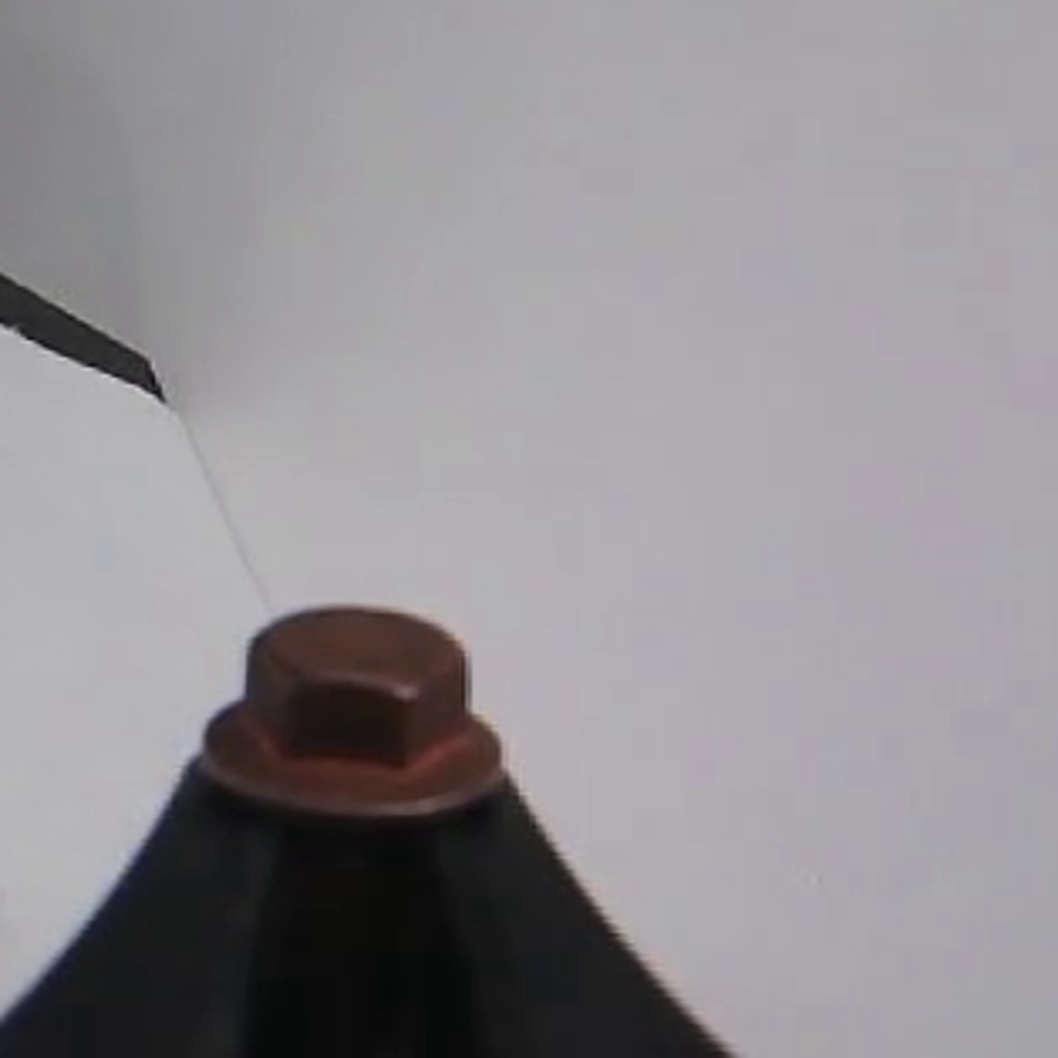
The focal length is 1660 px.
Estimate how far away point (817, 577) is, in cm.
73.5
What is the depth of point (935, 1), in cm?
74.2
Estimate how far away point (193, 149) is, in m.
0.945
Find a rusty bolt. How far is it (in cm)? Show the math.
Position in the image: (352, 722)
Edge pixels: (239, 702), (484, 727)
Span in the image = √((484 − 239)² + (727 − 702)²) = 246 px
Real span ≈ 1.7 cm
Depth = focal length × real span / span in the image = 1660 × 1.7 / 246 = 11.5 cm
